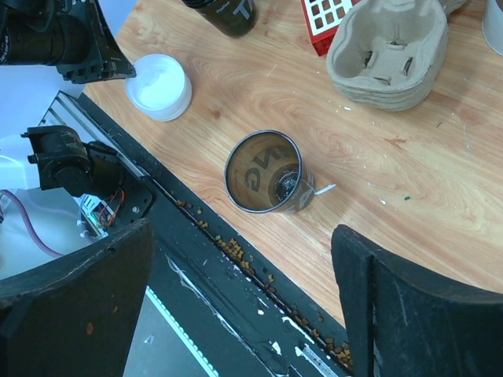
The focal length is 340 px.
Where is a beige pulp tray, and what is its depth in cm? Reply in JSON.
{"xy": [384, 60], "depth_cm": 36.9}
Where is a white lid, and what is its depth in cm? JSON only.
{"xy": [159, 86], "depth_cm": 51.6}
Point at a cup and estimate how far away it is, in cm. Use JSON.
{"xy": [269, 181], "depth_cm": 42.0}
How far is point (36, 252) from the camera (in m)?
0.66
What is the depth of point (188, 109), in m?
0.54
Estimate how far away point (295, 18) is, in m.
0.48
